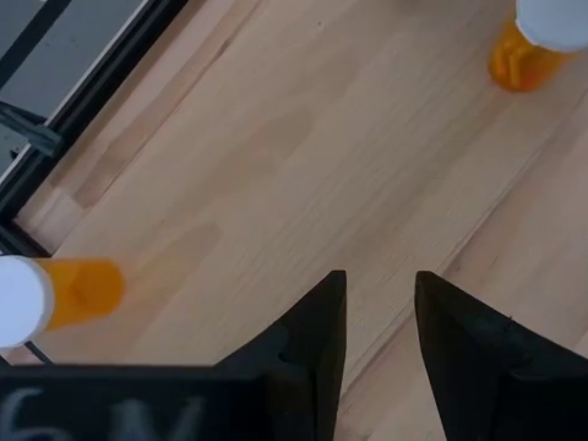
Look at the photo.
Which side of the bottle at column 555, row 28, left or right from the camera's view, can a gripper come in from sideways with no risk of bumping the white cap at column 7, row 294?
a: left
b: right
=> b: right
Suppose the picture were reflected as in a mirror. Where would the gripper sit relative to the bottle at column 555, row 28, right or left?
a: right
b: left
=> a: right
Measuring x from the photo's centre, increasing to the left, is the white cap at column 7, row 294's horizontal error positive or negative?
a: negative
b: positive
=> b: positive
